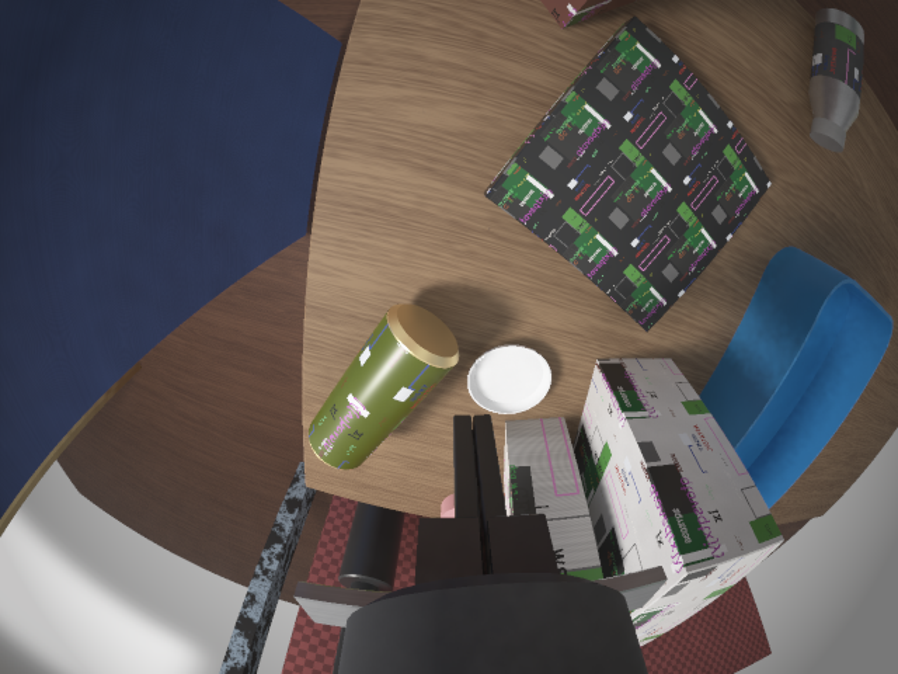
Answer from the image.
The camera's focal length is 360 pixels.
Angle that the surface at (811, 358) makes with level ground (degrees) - 0°
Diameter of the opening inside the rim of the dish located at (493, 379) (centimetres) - 5.9 cm
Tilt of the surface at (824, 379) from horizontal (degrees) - 89°
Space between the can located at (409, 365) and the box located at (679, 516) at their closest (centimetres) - 10.4 cm
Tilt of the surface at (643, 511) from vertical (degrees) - 0°
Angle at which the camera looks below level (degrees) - 60°
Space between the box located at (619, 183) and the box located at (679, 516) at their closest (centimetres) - 3.4 cm
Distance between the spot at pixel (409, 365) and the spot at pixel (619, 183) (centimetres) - 15.7 cm
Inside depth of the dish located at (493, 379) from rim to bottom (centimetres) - 0.7 cm
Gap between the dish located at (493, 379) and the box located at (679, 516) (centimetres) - 3.5 cm
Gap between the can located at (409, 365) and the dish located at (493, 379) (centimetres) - 2.1 cm
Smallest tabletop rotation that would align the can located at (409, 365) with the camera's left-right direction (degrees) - 54°
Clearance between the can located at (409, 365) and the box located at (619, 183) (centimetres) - 8.2 cm
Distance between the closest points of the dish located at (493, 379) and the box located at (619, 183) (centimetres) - 6.2 cm
